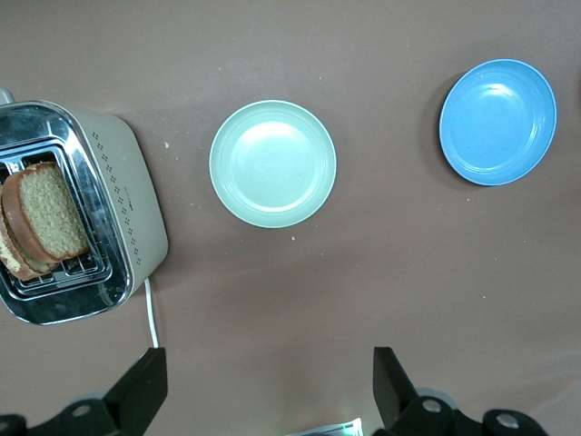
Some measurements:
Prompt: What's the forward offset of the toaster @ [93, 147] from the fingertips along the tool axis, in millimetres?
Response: 240 mm.

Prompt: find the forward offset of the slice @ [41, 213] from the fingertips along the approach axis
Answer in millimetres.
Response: 199 mm.

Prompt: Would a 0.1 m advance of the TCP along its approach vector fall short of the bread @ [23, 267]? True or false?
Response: True.

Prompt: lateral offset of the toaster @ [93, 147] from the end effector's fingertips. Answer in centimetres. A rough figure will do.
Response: 21 cm left.

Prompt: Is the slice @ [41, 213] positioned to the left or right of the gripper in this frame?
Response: Left.

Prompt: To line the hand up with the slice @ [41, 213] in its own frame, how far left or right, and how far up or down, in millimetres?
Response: 249 mm left, then 53 mm up.

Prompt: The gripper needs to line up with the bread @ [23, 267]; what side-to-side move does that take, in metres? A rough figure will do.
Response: 0.27 m left.

